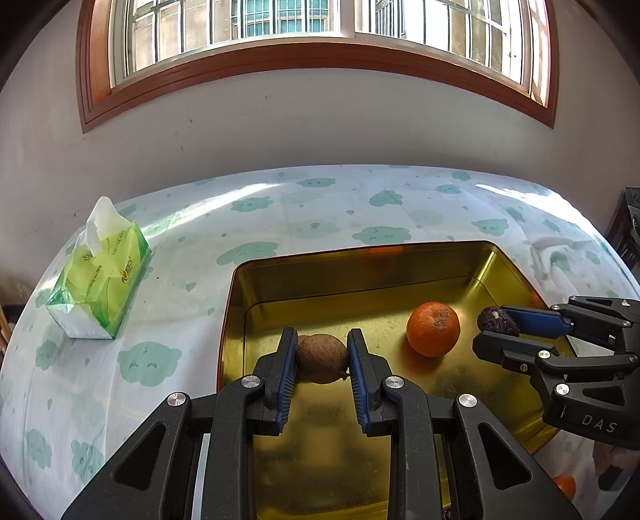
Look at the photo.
Between the brown fruit @ (321, 359) and the gold tray @ (236, 304), the one closer to the camera is the brown fruit.
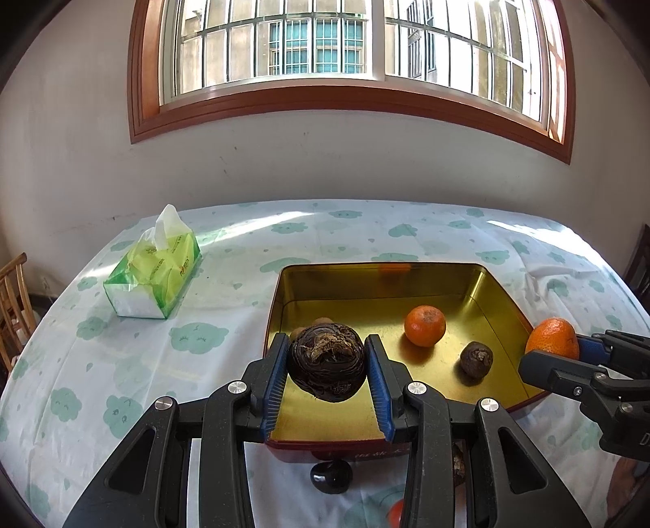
Between the small dark fruit @ (476, 360) and the dark brown wrinkled fruit @ (327, 368), the one closer to the camera is the dark brown wrinkled fruit.
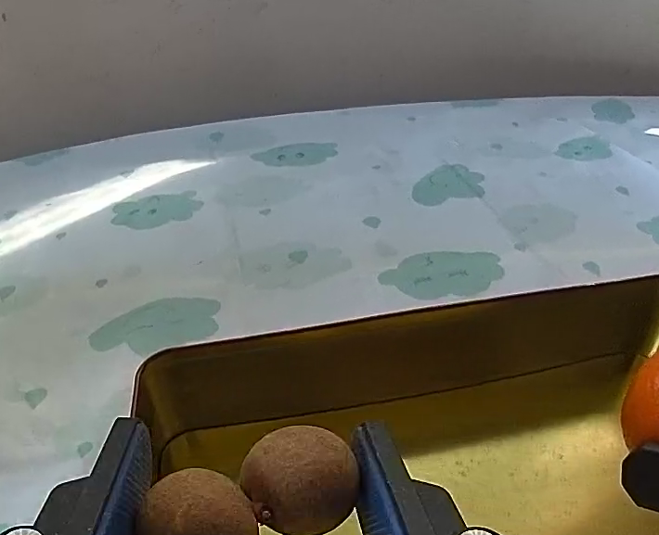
Between the point at (598, 255) and the pale wall @ (245, 29), the one closer to the camera is the point at (598, 255).
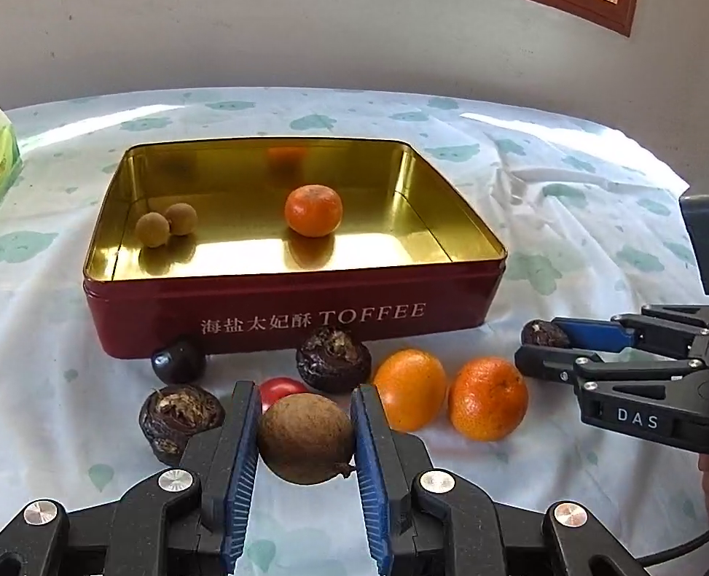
Between the dark wrinkled fruit @ (179, 418) and the round brown fruit @ (304, 438), the one closer to the camera is the round brown fruit.
